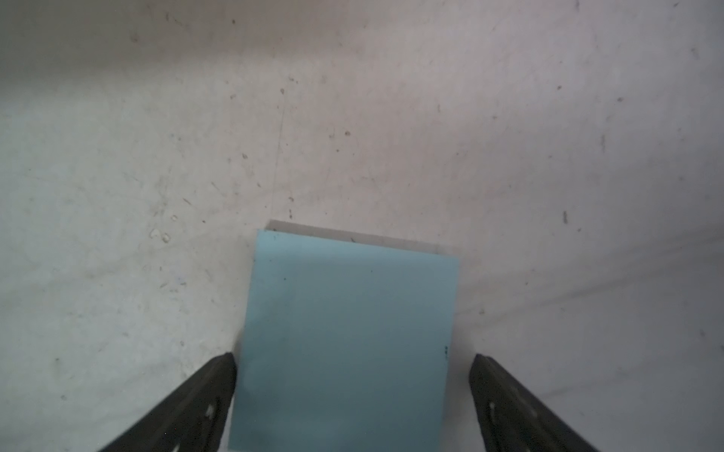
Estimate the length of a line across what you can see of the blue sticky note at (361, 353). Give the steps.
Real size ~ 7.9 cm
Edge pixels: (241, 339), (447, 364)
Size in the image = sqrt((447 - 241)**2 + (364 - 339)**2) = 208 px
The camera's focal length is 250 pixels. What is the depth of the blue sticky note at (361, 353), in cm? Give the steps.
Depth = focal length * real size / size in the image = 250 * 7.9 / 208 = 9.5 cm
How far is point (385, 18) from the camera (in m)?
0.105
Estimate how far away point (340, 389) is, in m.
0.095
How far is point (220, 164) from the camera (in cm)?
10.2
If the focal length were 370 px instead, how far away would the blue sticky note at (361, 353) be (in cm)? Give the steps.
Depth = focal length * real size / size in the image = 370 * 7.9 / 208 = 14.1 cm
